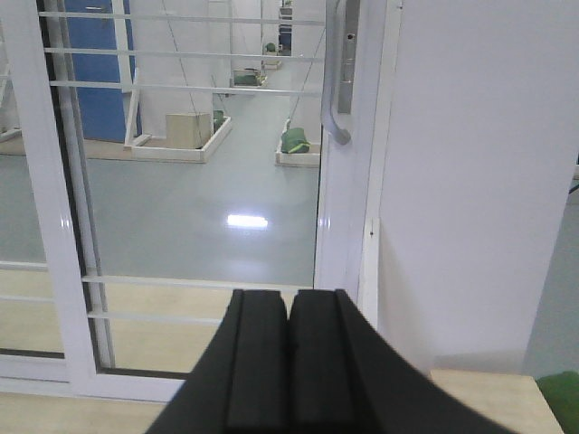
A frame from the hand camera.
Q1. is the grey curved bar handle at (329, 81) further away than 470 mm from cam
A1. Yes.

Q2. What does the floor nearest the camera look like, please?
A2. The floor nearest the camera is a plain, pale beige surface.

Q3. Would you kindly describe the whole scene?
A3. A white-framed glass panel with horizontal bars stands on the left, beside a wide, plain white panel on the right. Beyond the glass are a grey floor area, a beige box, some green objects and a blue panel. Dark gripper jaws reach in from the bottom edge.

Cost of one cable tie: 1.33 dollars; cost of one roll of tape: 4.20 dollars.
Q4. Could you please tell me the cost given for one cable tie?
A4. The cost given for one cable tie is 1.33 dollars.

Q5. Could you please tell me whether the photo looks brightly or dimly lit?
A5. The photo looks brightly and fairly evenly lit.

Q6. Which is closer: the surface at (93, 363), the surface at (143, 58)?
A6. surface at (143, 58)

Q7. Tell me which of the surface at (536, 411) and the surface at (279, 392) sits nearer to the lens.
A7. surface at (279, 392)

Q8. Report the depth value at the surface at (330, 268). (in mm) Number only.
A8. 1074

